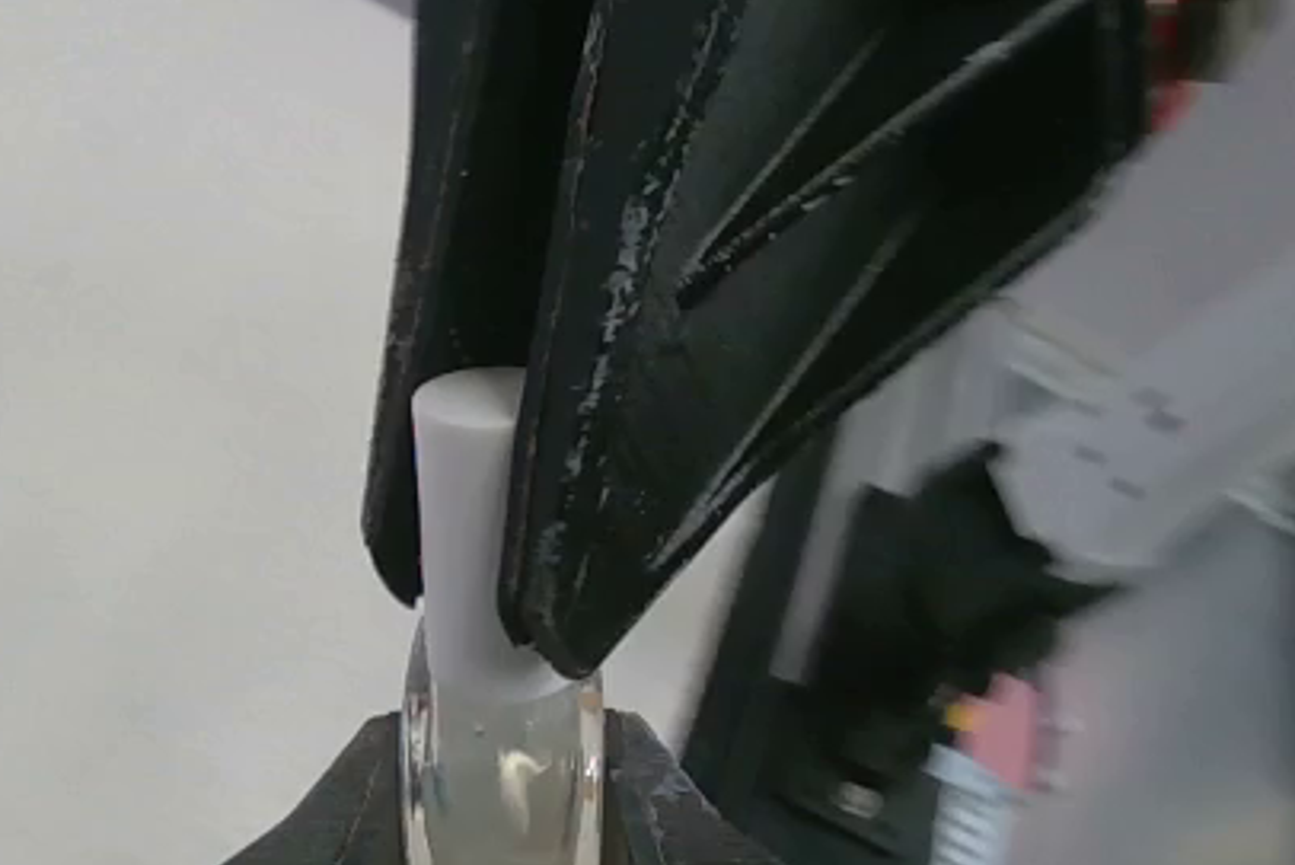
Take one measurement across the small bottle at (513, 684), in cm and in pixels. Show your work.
True span ≈ 1.9 cm
Edges: (406, 684), (598, 684)
Span in the image = 598 - 406 = 192 px
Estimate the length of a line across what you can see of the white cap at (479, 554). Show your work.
True span ≈ 3.2 cm
Edges: (456, 375), (499, 698)
Span in the image = sqrt((499 - 456)^2 + (698 - 375)^2) = 326 px
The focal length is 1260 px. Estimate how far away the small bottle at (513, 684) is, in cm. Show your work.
Depth = focal length * true span / span in the image = 1260 * 1.9 / 192 = 12.5 cm
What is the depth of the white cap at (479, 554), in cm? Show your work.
Depth = focal length * true span / span in the image = 1260 * 3.2 / 326 = 12.4 cm
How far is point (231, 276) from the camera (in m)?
0.596
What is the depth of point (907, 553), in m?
0.536
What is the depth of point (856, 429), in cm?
69.2
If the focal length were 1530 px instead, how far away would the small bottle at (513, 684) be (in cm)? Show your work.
Depth = focal length * true span / span in the image = 1530 * 1.9 / 192 = 15.1 cm
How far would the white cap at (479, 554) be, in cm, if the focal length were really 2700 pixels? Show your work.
Depth = focal length * true span / span in the image = 2700 * 3.2 / 326 = 26.5 cm
